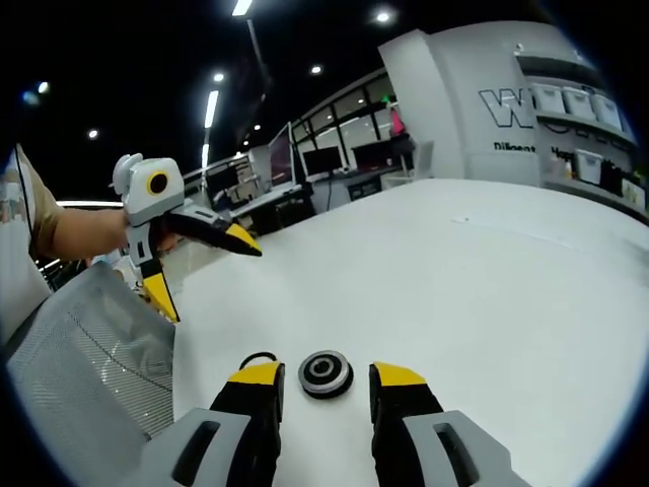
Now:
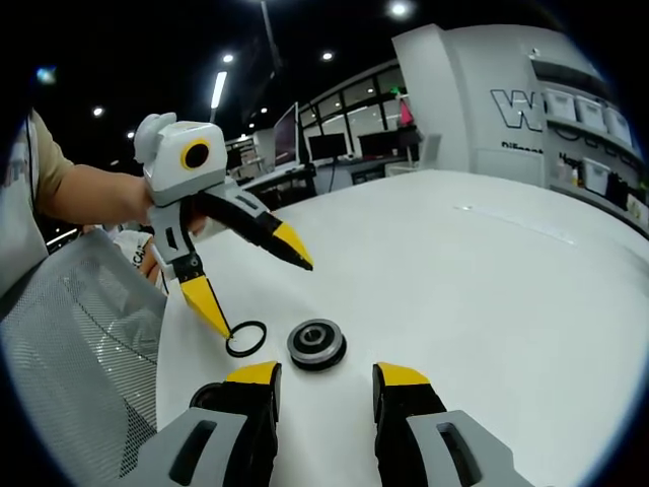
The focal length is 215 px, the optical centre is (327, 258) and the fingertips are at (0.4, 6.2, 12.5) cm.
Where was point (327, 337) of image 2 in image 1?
[335, 369]
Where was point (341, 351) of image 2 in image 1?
[348, 381]
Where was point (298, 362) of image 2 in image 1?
[308, 391]
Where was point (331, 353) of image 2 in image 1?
[338, 383]
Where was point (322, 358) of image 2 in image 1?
[331, 388]
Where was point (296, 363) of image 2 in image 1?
[306, 392]
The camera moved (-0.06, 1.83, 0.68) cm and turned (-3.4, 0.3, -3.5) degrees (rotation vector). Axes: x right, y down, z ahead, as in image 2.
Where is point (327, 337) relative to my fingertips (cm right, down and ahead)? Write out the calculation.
In image 1: (335, 369)
Lens distortion: too large to triangulate
Depth by eye ≈ 15.0 cm
Right of the camera ≈ 0.0 cm
Down from the camera ≈ 5.8 cm
Offset = (right, down, depth) - fingertips = (0.0, 5.8, 15.0) - (0.4, 6.2, 12.5) = (-0.4, -0.4, 2.5) cm
Is that point where the fingertips would close? no
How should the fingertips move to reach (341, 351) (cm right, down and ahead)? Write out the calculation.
In image 1: (348, 381)
Lens distortion: too large to triangulate
Depth by eye ≈ 14.5 cm
Right of the camera ≈ 1.0 cm
Down from the camera ≈ 6.8 cm
Offset = (right, down, depth) - fingertips = (1.0, 6.8, 14.5) - (0.4, 6.2, 12.5) = (0.6, 0.6, 2.0) cm
Is that point where the fingertips would close? no
